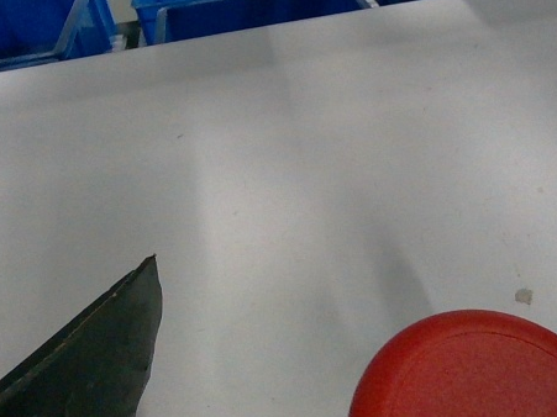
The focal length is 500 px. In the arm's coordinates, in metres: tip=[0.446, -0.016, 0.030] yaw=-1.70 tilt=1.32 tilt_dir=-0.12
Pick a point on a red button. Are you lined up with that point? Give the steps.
Red button: pixel (500, 394)
Going straight down, the gripper lands at: (358, 398)
Offset right in the image ≈ 0.017 m
Offset up in the image ≈ -0.029 m
Image right, in the arm's axes = (cos(yaw), sin(yaw)) = (cos(-1.70), sin(-1.70)) = (-0.129, -0.992)
Image up, in the arm's axes = (-sin(yaw), cos(yaw)) = (0.992, -0.129)
Move = offset right * image right + offset up * image up = 0.017 * (-0.129, -0.992) + (-0.029) * (0.992, -0.129) = (-0.031, -0.013) m
Goal = tip + move = (0.446, -0.016) + (-0.031, -0.013) = (0.415, -0.029) m
Distance to move = sqrt((-0.031)^2 + (-0.013)^2) = 0.034 m
Lined up (within 0.02 m)? 0.034 >= 0.02, so no
